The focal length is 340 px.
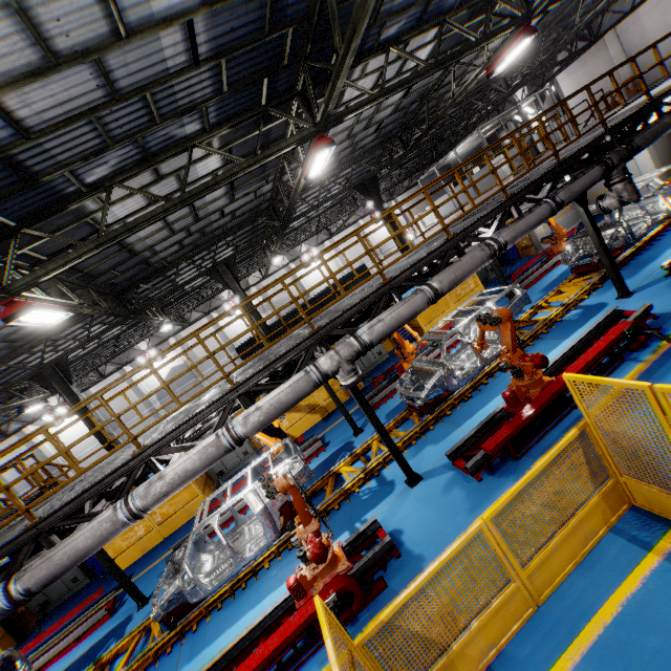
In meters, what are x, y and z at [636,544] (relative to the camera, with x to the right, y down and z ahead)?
(3.86, 2.68, 4.29)

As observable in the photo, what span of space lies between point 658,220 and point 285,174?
13065mm

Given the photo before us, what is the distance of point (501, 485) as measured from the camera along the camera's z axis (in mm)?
6270

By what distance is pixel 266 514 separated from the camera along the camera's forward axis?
7.92 meters

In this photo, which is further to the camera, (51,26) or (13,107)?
(13,107)

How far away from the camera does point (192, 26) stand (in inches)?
195

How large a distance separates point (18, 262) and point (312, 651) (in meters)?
10.1

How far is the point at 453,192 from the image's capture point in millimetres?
12539

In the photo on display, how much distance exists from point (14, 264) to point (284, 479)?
6722 mm

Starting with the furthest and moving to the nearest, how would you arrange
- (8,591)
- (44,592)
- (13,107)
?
1. (44,592)
2. (8,591)
3. (13,107)

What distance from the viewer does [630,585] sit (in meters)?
3.98

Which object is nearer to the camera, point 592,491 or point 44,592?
point 592,491

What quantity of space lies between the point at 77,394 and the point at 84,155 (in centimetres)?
1075

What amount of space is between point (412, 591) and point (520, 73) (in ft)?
82.7

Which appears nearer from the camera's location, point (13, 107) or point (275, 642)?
point (13, 107)

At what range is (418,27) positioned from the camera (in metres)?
8.84

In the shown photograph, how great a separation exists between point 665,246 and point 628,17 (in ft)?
59.0

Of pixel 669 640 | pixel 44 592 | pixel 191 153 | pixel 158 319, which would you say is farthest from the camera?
pixel 158 319

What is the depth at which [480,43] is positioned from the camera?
9.34m

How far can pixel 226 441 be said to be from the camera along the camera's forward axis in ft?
20.0

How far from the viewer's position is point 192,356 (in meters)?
28.6

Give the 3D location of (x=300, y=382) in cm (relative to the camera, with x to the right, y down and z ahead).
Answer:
(-68, 90, 649)

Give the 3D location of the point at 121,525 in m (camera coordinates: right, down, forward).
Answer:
(-3.62, 3.22, 5.67)
